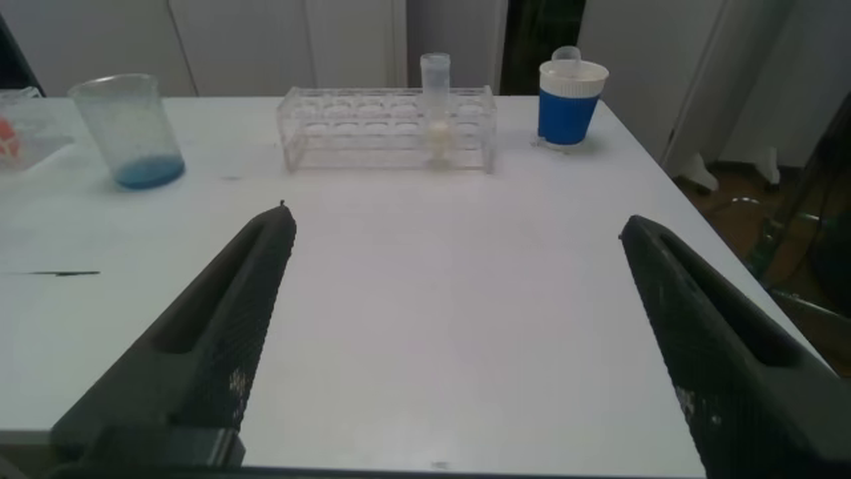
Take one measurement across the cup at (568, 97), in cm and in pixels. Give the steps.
Physical size ~ 6.8 cm
Endpoints: (540, 86), (594, 107)
Apparent size = sqrt((594 - 540)**2 + (107 - 86)**2) = 58 px
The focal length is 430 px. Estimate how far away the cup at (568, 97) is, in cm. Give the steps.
Depth = focal length * physical size / apparent size = 430 * 6.8 / 58 = 50.4 cm
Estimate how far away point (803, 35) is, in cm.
152.7
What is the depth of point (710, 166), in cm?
184.4
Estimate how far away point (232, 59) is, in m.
1.34
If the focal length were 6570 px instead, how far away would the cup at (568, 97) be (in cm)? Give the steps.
Depth = focal length * physical size / apparent size = 6570 * 6.8 / 58 = 770.3 cm
